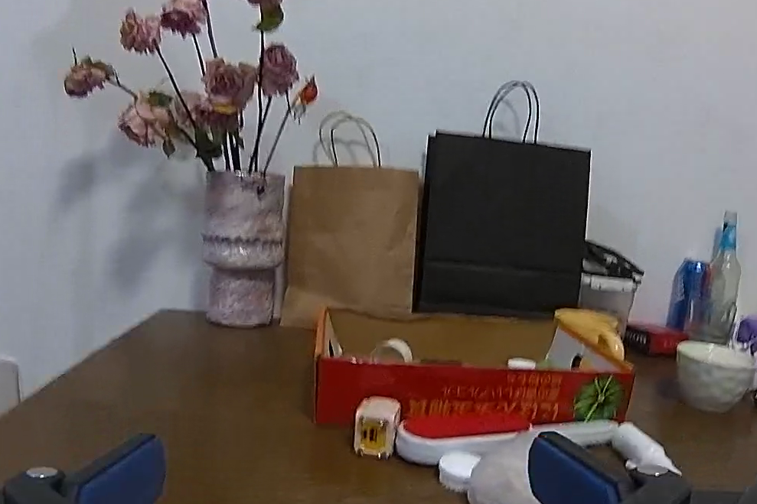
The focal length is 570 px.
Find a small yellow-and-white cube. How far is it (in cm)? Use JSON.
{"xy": [376, 427], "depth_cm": 48.3}
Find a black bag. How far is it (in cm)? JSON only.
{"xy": [505, 227], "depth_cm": 85.6}
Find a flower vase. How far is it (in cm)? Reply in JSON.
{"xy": [245, 258], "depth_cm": 86.8}
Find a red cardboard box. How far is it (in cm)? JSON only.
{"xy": [474, 395], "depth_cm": 53.9}
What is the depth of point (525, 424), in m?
0.505
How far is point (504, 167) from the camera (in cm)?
84.4
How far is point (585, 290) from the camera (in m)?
0.871
